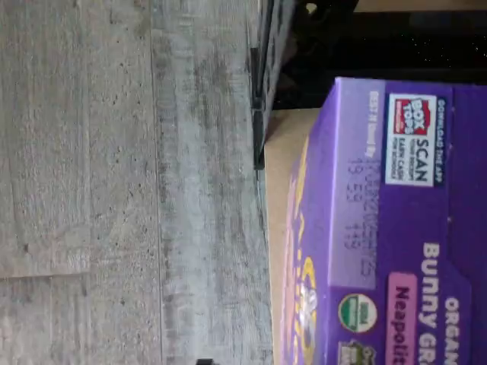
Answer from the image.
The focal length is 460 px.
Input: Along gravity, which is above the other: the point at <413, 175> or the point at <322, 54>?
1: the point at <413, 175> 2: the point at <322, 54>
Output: 1
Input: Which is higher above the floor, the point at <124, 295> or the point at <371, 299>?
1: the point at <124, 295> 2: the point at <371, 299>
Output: 2
